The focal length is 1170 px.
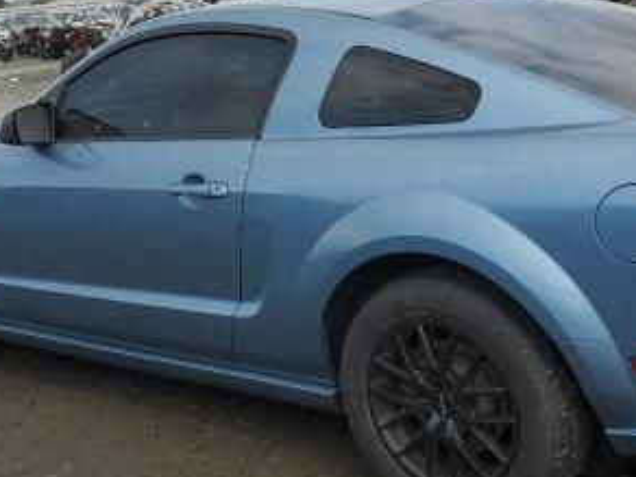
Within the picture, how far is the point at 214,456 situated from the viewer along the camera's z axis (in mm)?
3819

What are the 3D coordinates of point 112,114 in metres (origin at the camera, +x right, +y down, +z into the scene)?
(-0.70, -0.42, 4.03)

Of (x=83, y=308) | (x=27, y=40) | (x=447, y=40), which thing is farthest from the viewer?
(x=27, y=40)

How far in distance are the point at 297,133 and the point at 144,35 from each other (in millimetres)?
878

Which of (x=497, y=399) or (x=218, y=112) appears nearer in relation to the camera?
(x=497, y=399)

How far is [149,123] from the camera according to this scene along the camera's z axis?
3.89 m

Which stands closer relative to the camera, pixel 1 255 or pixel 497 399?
pixel 497 399

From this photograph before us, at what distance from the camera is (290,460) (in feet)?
12.3

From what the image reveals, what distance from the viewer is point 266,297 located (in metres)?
3.44

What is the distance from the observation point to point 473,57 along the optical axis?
10.3 ft

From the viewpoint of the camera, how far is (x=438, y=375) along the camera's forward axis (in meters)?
3.09

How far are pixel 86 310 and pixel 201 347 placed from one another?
56 centimetres

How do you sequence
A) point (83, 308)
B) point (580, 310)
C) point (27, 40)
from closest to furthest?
point (580, 310), point (83, 308), point (27, 40)

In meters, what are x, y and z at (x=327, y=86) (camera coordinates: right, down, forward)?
(0.03, -0.45, 3.41)

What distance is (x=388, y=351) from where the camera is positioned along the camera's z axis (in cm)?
317

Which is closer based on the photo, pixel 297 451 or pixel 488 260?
pixel 488 260

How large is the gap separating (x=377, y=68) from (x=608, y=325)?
3.41 feet

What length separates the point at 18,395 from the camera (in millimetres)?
4557

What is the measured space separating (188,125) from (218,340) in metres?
0.70

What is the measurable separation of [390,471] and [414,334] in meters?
0.43

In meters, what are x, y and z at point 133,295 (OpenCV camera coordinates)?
(-0.60, 0.18, 3.85)

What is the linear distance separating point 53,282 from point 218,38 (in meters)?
1.07

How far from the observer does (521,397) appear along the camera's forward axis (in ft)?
9.51
